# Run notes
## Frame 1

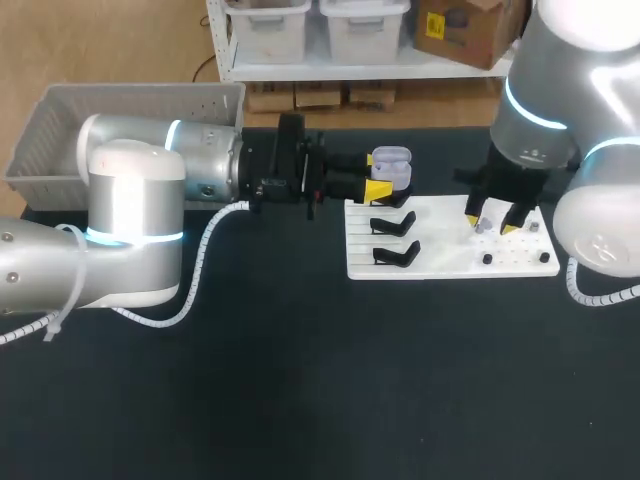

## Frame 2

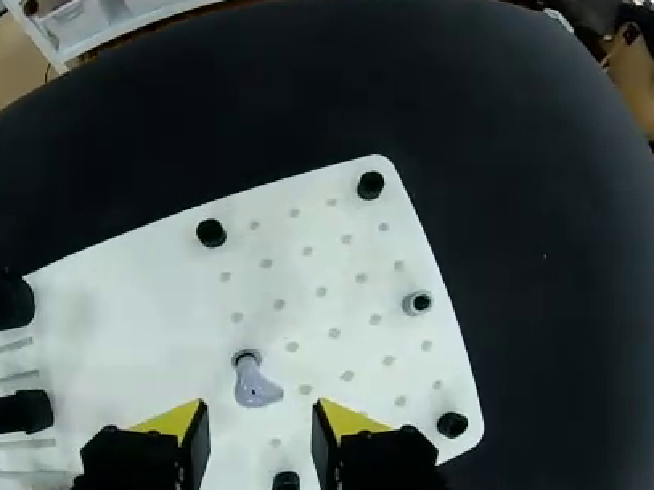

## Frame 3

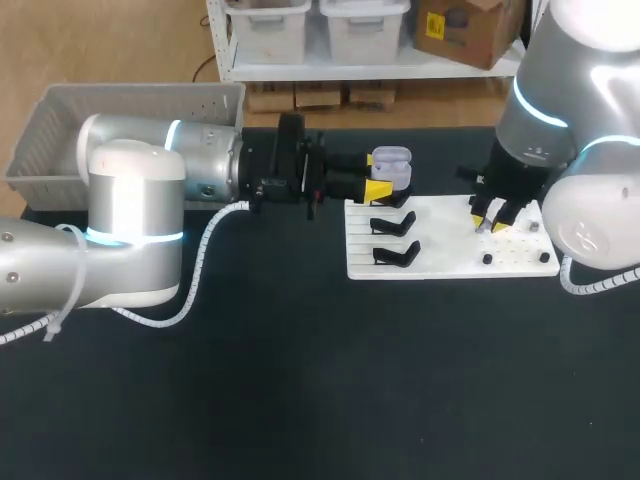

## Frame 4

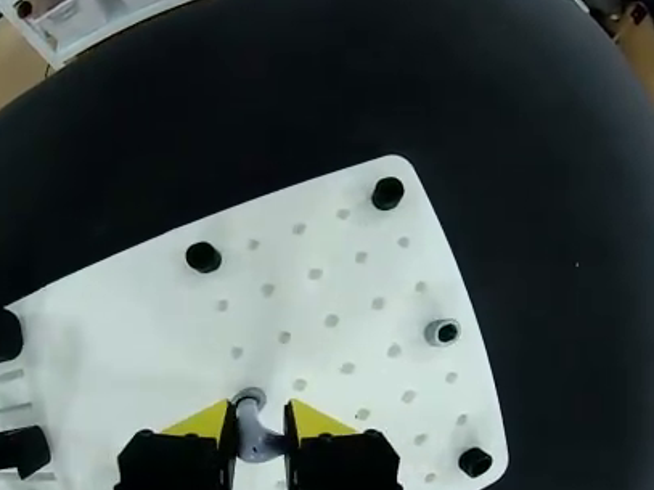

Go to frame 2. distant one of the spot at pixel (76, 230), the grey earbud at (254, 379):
The spot at pixel (76, 230)
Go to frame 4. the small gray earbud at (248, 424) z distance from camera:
9 cm
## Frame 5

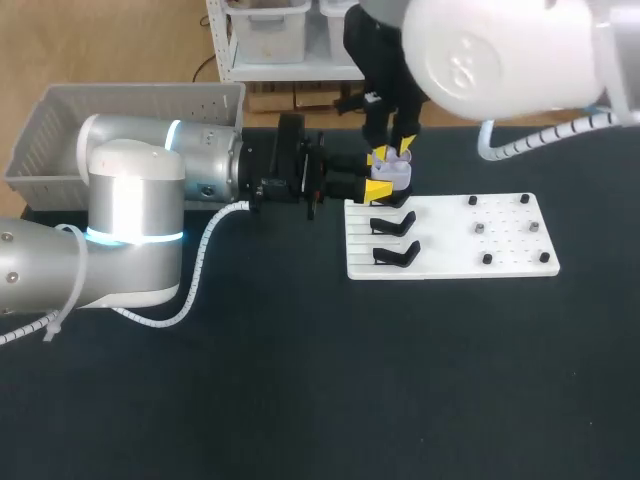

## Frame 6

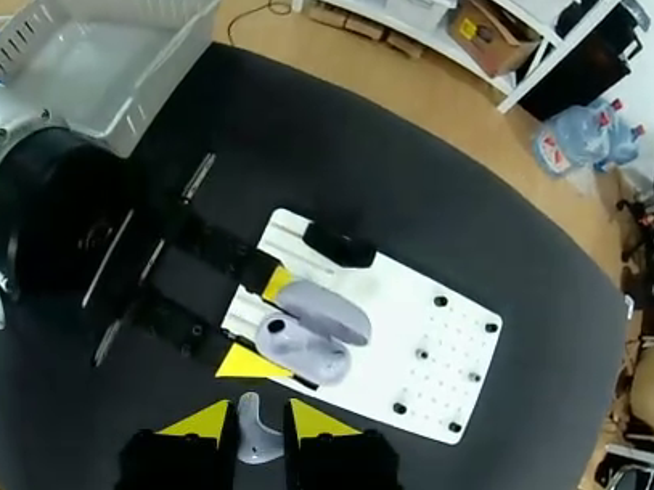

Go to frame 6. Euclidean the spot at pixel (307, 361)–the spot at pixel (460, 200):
32 cm
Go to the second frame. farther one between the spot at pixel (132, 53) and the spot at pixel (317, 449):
The spot at pixel (132, 53)
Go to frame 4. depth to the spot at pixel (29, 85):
112 cm
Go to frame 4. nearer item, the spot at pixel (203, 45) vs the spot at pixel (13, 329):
The spot at pixel (13, 329)
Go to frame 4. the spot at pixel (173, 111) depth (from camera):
16 cm
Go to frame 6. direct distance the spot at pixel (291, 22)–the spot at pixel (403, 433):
169 cm
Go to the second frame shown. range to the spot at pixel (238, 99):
19 cm
